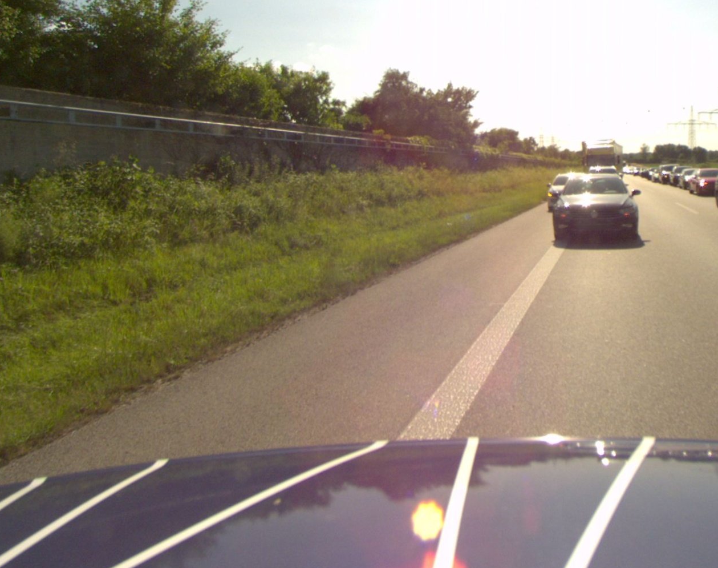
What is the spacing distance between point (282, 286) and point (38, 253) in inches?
118

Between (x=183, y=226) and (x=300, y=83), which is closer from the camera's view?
(x=183, y=226)

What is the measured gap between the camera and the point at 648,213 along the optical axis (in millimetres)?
16690

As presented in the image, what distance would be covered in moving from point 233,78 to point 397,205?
675 centimetres

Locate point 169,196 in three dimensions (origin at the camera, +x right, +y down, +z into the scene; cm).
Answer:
(-339, -169, 1055)

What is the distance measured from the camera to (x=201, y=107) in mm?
13319

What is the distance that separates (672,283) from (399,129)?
68.6 ft

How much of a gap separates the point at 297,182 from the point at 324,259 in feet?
14.0

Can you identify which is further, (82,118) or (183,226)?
(183,226)

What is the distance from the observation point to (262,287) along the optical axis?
8843mm

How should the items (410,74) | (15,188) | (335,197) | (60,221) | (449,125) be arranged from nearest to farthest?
(60,221) → (15,188) → (335,197) → (410,74) → (449,125)

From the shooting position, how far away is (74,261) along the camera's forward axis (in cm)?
818

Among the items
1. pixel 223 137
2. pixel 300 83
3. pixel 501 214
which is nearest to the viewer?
pixel 223 137

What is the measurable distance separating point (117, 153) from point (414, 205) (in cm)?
1012

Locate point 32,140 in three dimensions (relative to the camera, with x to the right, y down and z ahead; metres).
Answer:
(-4.91, -2.30, 9.09)

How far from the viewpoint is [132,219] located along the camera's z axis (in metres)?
9.56

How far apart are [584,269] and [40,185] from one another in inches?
344

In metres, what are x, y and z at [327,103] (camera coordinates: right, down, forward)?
(-1.10, -6.43, 18.54)

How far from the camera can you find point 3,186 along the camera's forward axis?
29.0 feet

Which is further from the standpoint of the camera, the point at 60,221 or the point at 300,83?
the point at 300,83

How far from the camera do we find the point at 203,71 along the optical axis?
1282cm

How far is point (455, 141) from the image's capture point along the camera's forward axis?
2954 centimetres

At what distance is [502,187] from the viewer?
3153 centimetres
